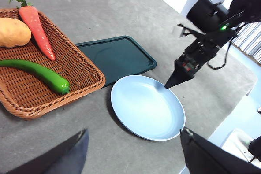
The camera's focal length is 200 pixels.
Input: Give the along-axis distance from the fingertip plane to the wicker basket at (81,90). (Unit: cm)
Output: 24.6 centimeters
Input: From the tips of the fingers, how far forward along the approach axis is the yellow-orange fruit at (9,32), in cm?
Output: 32.6 centimeters
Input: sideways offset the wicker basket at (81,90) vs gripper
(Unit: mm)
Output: left: 103 millimeters
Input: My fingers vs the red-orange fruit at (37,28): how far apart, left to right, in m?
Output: left: 0.228 meters
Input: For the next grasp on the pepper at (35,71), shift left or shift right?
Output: left
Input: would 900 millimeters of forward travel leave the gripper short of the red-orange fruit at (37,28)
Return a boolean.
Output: false
